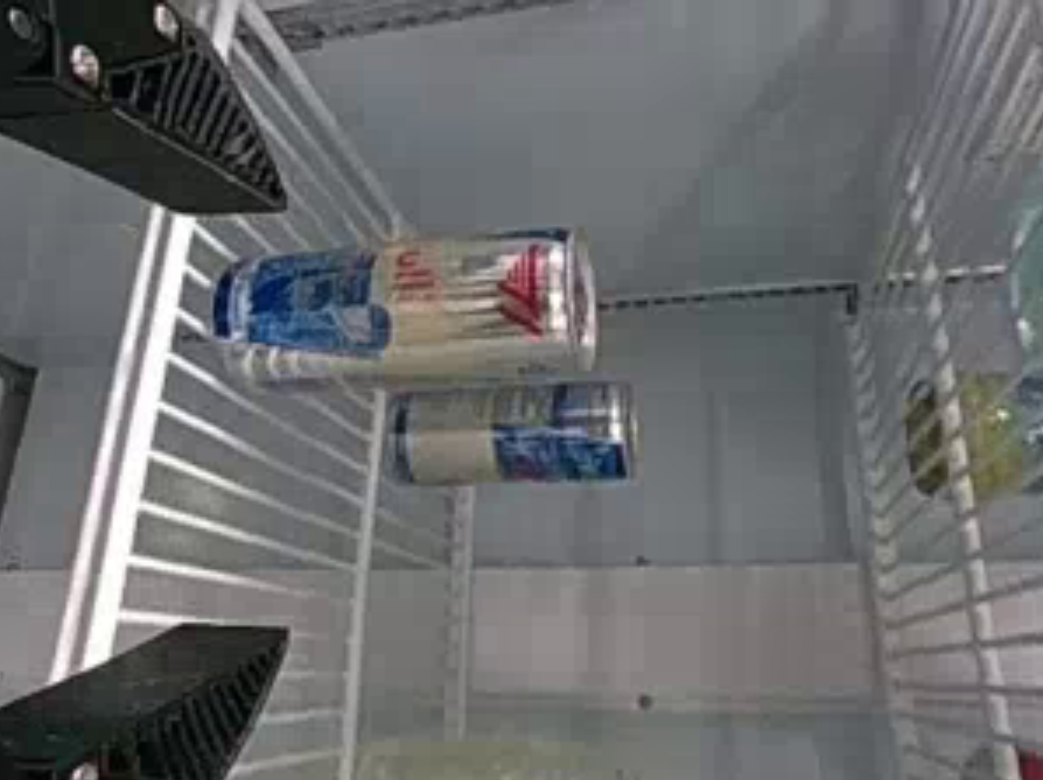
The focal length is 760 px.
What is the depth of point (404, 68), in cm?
34.4
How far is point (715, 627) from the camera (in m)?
0.501
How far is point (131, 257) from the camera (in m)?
0.516
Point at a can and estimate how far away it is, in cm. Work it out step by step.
Pixel: (523, 431)
Opposite edges: (389, 436), (634, 431)
Apparent size = √((634 - 389)² + (436 - 431)²) = 245 px
Real size ≈ 13.0 cm
Depth = focal length · real size / apparent size = 760 · 13.0 / 245 = 40.3 cm
